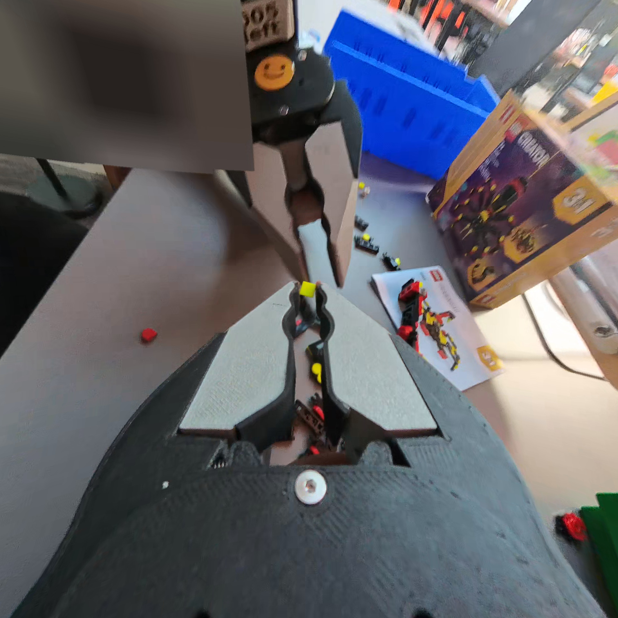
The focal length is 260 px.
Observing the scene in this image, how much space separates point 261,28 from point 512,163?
0.27 metres

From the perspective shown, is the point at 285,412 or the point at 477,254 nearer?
the point at 285,412

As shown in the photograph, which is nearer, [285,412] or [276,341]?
[285,412]

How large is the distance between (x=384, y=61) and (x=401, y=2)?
6.01m

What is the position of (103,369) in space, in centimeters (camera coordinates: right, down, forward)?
(-13.1, 3.9, 16.6)

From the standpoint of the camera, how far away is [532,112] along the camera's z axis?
0.880ft

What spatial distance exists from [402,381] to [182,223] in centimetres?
24.3

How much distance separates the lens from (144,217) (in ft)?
0.77

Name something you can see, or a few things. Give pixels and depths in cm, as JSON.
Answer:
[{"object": "blue bin", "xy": [401, 100], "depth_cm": 35.4}, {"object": "small yellow brick", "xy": [307, 288], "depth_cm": 14.4}, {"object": "booklet", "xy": [431, 327], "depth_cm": 26.5}]

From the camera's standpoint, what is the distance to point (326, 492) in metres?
0.05

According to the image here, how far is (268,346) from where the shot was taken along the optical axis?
0.09m

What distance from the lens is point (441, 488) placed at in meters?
0.05

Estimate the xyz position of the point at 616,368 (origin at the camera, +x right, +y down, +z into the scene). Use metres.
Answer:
(0.268, 0.052, 0.226)

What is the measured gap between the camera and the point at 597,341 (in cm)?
23.0

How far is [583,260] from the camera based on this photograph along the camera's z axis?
259 millimetres

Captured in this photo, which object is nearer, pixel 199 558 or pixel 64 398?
pixel 199 558

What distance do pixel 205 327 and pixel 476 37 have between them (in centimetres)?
473.3

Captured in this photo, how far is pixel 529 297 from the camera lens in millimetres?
342
